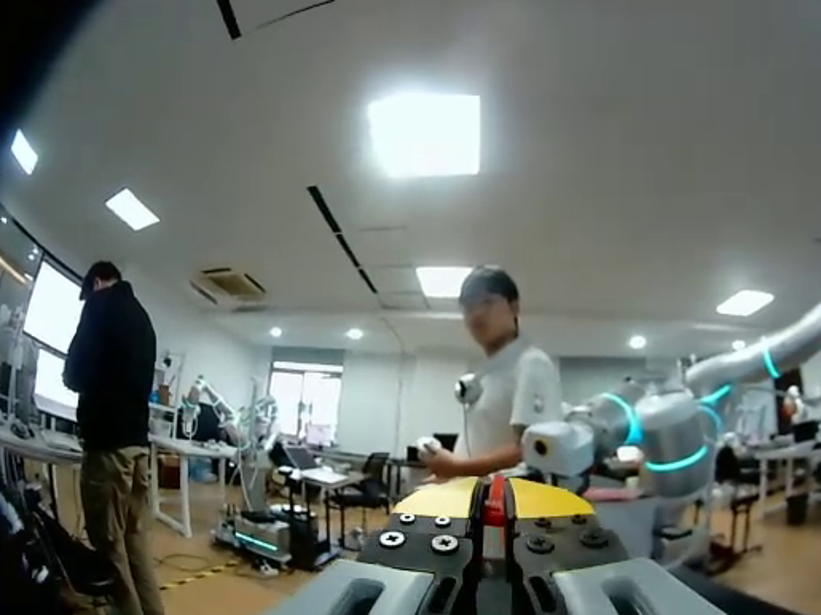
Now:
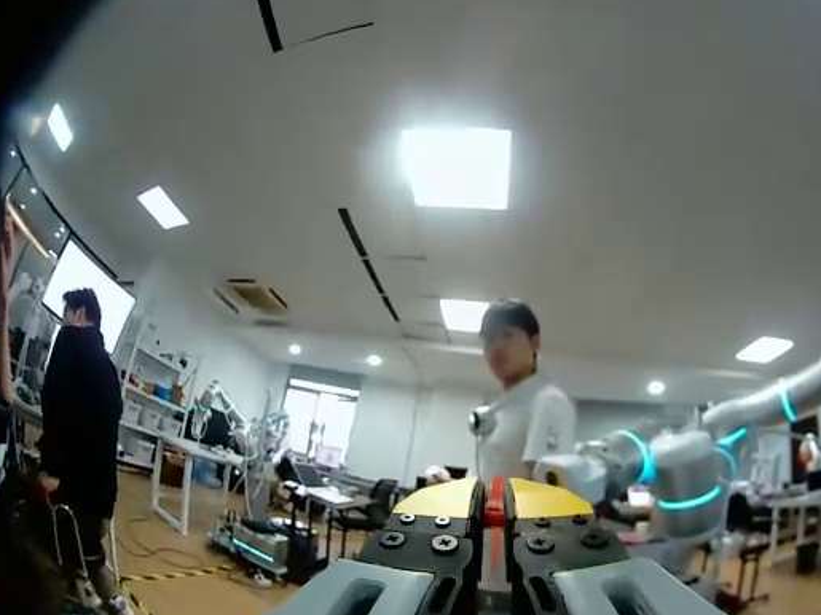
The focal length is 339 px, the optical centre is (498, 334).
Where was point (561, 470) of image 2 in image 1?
[549, 439]
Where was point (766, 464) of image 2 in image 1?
[751, 415]
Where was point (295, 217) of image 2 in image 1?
[266, 200]
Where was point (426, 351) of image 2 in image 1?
[406, 320]
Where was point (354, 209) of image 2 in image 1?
[324, 186]
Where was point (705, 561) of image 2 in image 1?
[697, 514]
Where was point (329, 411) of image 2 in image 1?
[314, 390]
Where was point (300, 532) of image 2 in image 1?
[299, 517]
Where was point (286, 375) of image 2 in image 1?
[269, 358]
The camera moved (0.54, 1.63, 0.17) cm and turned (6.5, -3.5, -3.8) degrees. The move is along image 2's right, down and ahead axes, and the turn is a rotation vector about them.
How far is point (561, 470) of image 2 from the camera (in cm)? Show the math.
Same point in image 1: (549, 439)
Lens distortion: too large to triangulate
Depth ≈ 40.2 cm
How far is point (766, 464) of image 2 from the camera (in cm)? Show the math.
Same point in image 1: (751, 415)
Lens distortion: too large to triangulate
Depth ≈ 361.4 cm
